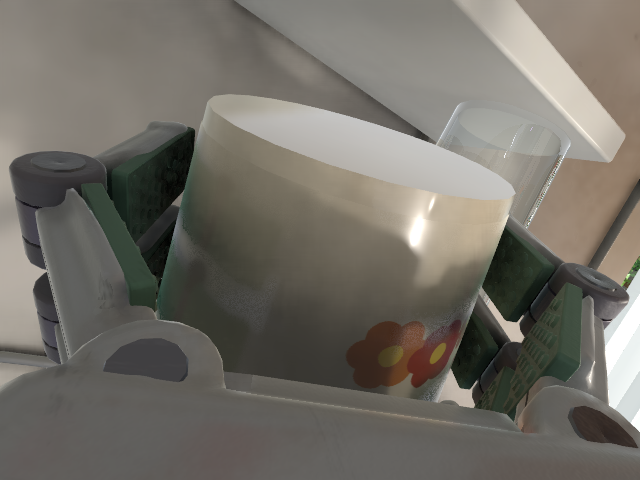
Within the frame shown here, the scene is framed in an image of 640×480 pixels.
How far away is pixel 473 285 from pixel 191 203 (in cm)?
6.9

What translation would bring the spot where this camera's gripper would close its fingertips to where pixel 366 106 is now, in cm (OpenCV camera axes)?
(3.6, -10.5, 15.5)

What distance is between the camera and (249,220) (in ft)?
0.228

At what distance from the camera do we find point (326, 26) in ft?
0.617

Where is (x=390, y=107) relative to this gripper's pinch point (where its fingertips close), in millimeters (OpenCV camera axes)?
(53, -99, 141)

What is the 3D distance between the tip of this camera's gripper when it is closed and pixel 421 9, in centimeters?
9.5

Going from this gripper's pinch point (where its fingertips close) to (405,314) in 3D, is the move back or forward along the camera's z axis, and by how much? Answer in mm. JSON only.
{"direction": "back", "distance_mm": 56}

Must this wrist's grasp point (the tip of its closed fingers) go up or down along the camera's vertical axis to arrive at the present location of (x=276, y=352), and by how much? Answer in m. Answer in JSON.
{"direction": "down", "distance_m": 0.027}

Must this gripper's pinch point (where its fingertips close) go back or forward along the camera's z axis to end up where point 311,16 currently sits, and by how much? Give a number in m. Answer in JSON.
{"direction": "forward", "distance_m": 0.056}

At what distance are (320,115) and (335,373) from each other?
8.1 centimetres

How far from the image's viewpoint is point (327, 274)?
0.068 metres

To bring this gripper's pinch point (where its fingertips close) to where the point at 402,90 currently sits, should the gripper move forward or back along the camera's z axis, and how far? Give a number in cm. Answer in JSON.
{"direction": "forward", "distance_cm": 9.7}

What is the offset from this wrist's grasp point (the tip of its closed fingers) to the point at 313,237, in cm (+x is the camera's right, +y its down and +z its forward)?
(-0.2, 0.2, -6.3)

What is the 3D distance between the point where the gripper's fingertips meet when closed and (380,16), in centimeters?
10.2

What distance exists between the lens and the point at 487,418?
47mm

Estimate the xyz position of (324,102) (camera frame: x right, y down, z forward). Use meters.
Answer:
(0.003, -0.105, 0.269)

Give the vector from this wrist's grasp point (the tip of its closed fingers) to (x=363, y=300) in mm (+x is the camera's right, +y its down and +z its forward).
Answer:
(7, 15, -59)

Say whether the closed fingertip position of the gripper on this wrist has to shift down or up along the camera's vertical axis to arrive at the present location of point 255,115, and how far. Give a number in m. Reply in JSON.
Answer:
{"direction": "up", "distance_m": 0.027}

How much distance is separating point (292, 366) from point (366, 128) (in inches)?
3.16

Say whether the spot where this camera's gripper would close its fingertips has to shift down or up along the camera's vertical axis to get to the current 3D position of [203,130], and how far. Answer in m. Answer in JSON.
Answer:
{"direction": "up", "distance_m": 0.023}
